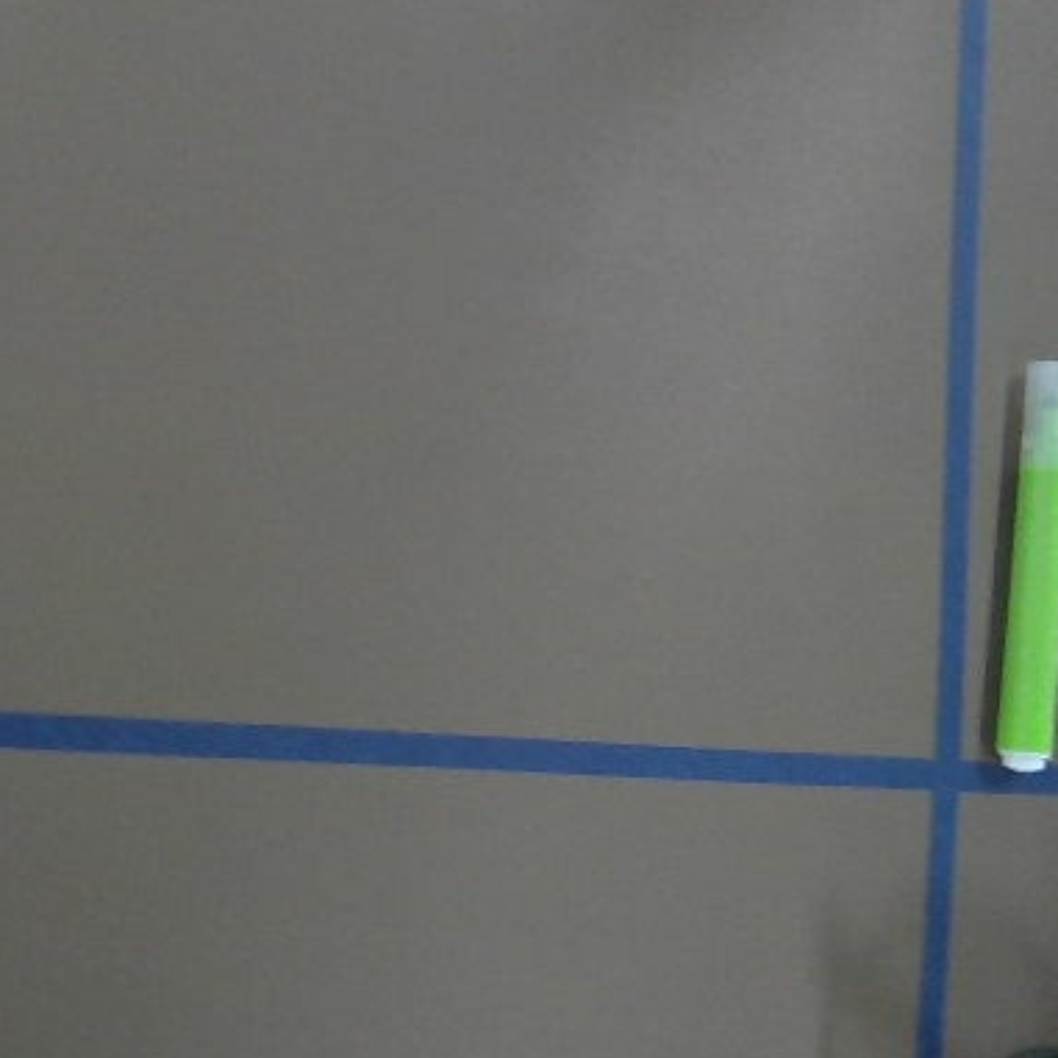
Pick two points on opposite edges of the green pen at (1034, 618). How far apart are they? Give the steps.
True span ~ 13.7 cm
Opposite edges: (1023, 771), (1054, 361)
Apparent span = sqrt((1054 - 1023)**2 + (771 - 361)**2) = 411 px
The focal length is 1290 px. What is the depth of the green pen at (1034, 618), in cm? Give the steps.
Distance = focal length * true span / apparent span = 1290 * 13.7 / 411 = 43.0 cm
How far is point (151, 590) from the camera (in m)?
0.355
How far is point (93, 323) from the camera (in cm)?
35.4
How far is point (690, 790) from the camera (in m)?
0.392
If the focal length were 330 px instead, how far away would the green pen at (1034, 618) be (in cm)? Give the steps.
Distance = focal length * true span / apparent span = 330 * 13.7 / 411 = 11.0 cm
